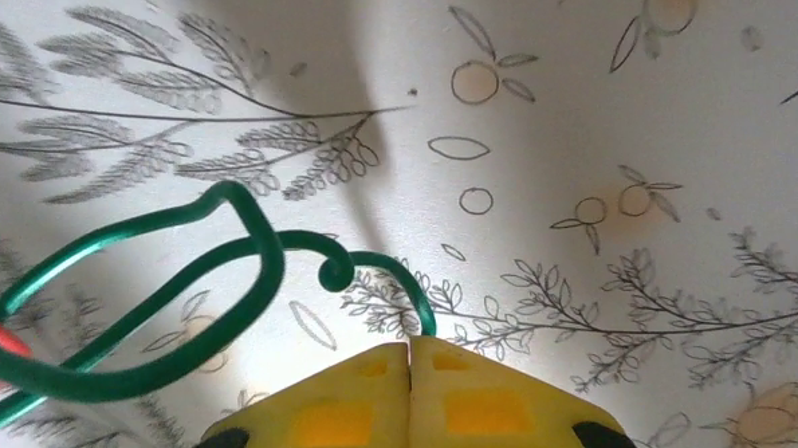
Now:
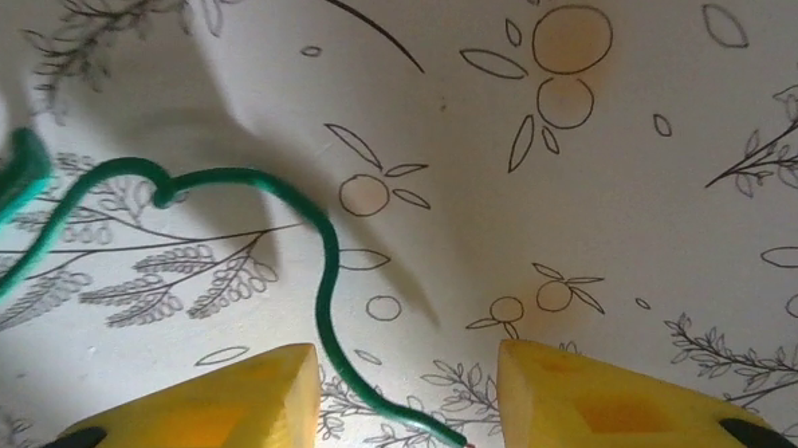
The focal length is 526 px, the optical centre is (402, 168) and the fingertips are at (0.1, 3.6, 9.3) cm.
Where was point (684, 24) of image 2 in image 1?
out of view
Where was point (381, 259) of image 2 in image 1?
[481, 150]
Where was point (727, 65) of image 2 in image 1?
out of view
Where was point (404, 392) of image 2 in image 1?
[482, 291]
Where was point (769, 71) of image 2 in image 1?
out of view
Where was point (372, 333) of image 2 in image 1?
[461, 227]
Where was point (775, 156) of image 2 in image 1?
out of view
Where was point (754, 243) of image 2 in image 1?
out of view
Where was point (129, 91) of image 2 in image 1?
out of view
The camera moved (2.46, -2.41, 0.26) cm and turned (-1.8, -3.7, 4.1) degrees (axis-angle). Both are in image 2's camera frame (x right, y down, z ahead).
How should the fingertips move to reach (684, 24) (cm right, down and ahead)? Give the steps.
In image 1: out of view, so can't triangulate
Depth ≈ 8.2 cm
Right of the camera = (x - centre x) · depth / focal length = (684 - 402) · 8.2 / 526 = 4.4 cm
Down from the camera = (y - centre y) · depth / focal length = (24 - 168) · 8.2 / 526 = -2.2 cm
From the fingertips = (right, down, depth) - fingertips = (4.4, -2.2, 8.2) - (0.1, 3.6, 9.3) = (4.3, -5.8, -1.1) cm
Is that point where the fingertips would close? no
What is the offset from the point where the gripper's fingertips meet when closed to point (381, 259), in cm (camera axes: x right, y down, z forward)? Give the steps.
In image 1: (481, 150)
Lens distortion: small
Corrected for the turn = (481, 150) rotated by (1.8, 3.7, -4.1) degrees = (514, 126)
Parallax in x = 514 - 381 = 133 px
Pixels from centre = 514 - 402 = 112 px
Depth = (focal length · move right - pixels from centre · move ahead) / parallax = (526 · 2.46 - 112 · 0.26) / 133 = (1293.96 - 29.12) / 133 = 1264.84 / 133 = 9.5 cm
Right of the camera = (x - centre x) · depth / focal length = (381 - 402) · 9.5 / 526 = -0.4 cm
Down from the camera = (y - centre y) · depth / focal length = (259 - 168) · 9.5 / 526 = 1.6 cm
From the fingertips = (right, down, depth) - fingertips = (-0.4, 1.6, 9.5) - (0.1, 3.6, 9.3) = (-0.5, -2.0, 0.2) cm
Is that point where the fingertips would close? maybe
